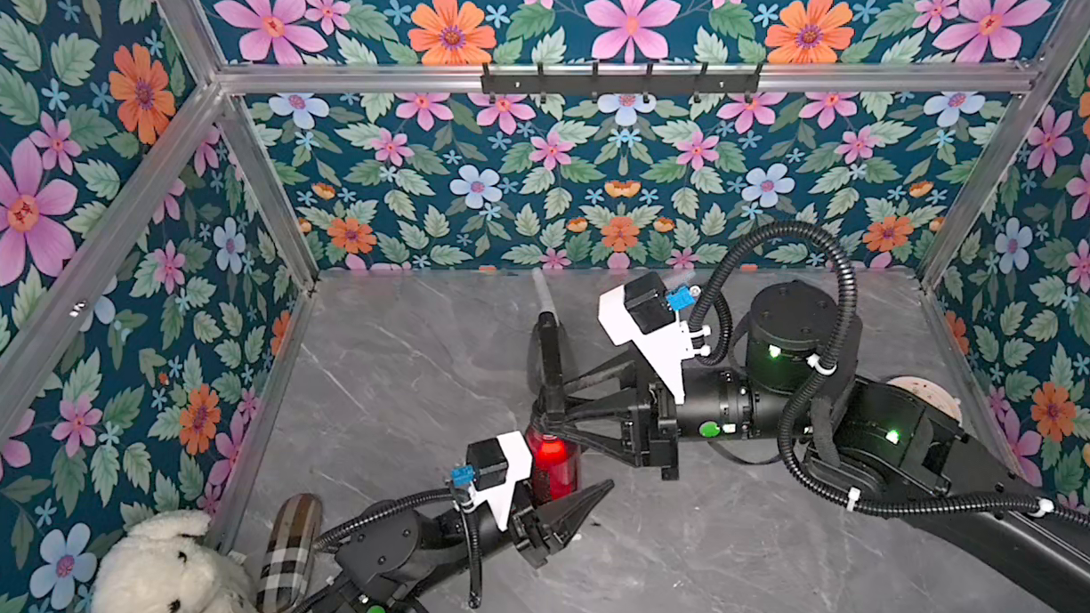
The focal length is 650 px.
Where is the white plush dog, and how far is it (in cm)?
(165, 598), 67.7 cm
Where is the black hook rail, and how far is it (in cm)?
(539, 84), 93.0 cm
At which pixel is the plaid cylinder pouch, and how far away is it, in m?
(283, 584), 0.835 m
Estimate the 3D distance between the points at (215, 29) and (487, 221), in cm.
48.5
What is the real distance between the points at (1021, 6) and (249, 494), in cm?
128.4
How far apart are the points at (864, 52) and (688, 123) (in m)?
0.27
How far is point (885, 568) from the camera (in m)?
0.88
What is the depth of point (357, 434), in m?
1.02
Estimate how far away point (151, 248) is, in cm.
85.0
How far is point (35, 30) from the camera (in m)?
0.67
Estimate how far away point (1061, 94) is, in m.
0.94
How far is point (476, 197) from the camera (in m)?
1.14
